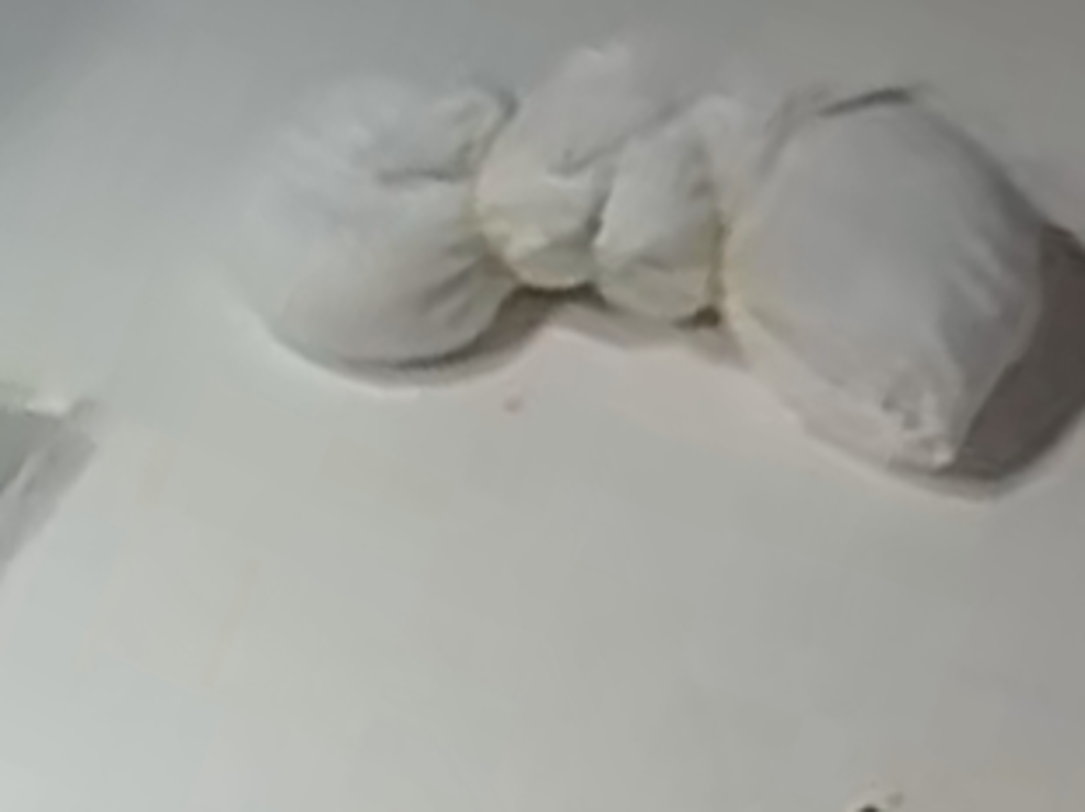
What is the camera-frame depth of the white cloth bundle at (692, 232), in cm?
54.1
